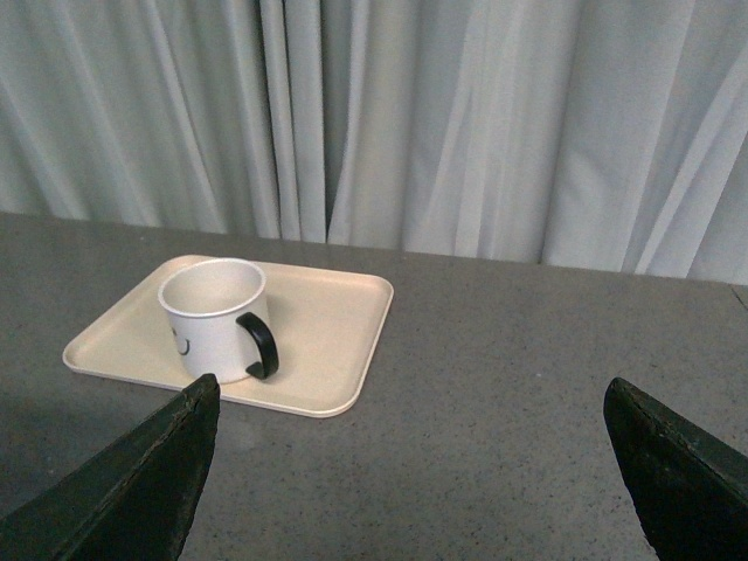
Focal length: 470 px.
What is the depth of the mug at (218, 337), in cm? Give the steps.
Real span ≈ 12.1 cm
Edge pixels: (207, 259), (226, 383)
Apparent span = √((226 − 207)² + (383 − 259)²) = 125 px
Depth = focal length × real span ÷ apparent span = 470 × 12.1 ÷ 125 = 45.5 cm
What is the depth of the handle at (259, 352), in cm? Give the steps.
Real span ≈ 6.1 cm
Edge pixels: (252, 313), (265, 379)
Apparent span = √((265 − 252)² + (379 − 313)²) = 67 px
Depth = focal length × real span ÷ apparent span = 470 × 6.1 ÷ 67 = 42.8 cm
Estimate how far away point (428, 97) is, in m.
0.53
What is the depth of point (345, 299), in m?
0.56
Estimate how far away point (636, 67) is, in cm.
45.0
